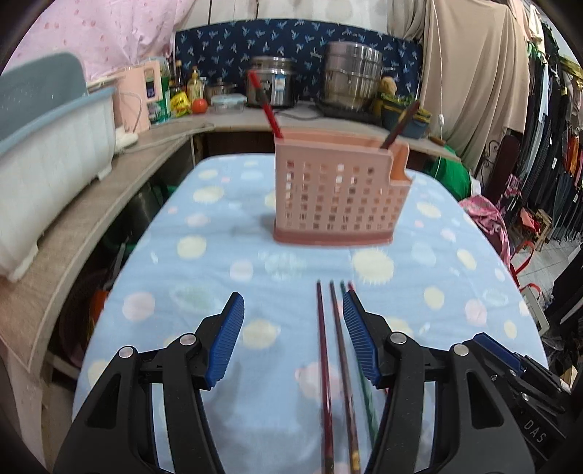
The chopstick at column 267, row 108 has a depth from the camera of 208 mm.
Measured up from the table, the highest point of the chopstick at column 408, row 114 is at 207 mm.
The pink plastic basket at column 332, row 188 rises 144 mm from the table.
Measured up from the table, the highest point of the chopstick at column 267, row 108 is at 219 mm.
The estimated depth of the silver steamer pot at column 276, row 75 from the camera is 796 mm.
